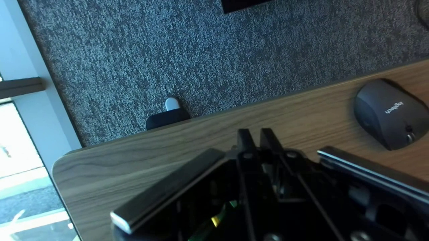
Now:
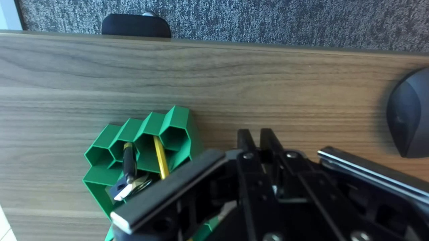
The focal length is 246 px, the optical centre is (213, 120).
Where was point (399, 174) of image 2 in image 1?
on the gripper
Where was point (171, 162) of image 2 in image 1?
hidden
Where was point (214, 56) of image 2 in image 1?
[220, 121]
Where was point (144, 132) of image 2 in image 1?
hidden
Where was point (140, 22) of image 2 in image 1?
[169, 115]
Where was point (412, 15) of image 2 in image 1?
[394, 24]
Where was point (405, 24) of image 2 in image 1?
[391, 33]
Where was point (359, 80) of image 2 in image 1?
[326, 106]
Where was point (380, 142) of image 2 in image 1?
[367, 144]
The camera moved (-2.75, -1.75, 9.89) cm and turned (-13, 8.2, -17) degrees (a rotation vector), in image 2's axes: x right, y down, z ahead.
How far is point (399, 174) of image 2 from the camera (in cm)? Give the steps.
Same point in image 1: it moves with the camera, so can't triangulate
Estimated depth ≈ 10.7 cm
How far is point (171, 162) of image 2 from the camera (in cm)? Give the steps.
Same point in image 1: hidden, so can't triangulate
Estimated depth ≈ 22.0 cm
